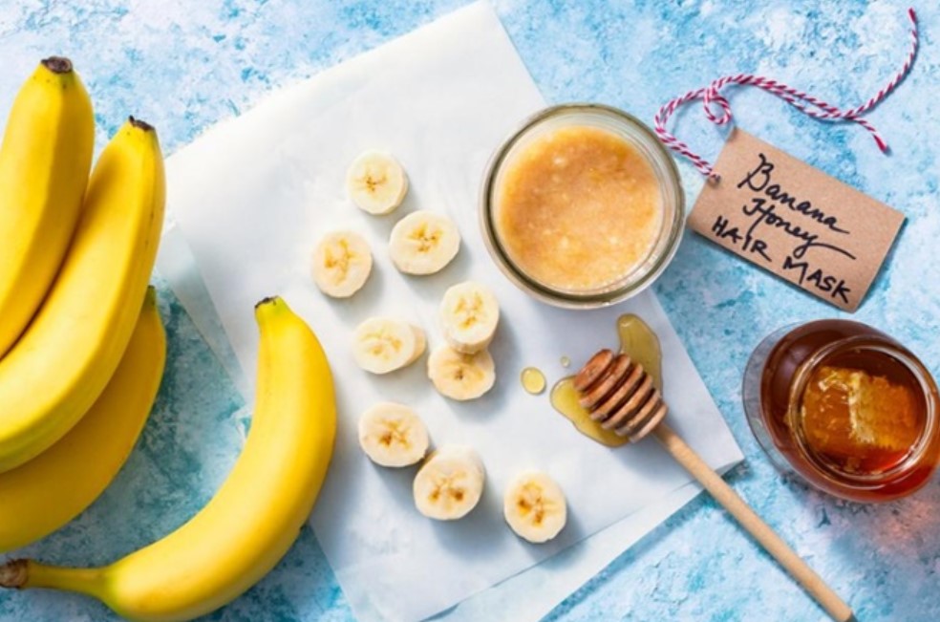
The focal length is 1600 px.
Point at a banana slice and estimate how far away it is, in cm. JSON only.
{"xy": [449, 482], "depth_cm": 68.0}
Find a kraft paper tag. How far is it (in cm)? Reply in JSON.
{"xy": [796, 221], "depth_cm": 69.0}
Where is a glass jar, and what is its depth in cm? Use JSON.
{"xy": [592, 203], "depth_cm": 66.8}
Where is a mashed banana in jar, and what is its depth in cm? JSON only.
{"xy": [579, 209], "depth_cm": 66.7}
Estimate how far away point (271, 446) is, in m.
0.658
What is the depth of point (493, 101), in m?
0.692
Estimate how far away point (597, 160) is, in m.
0.671
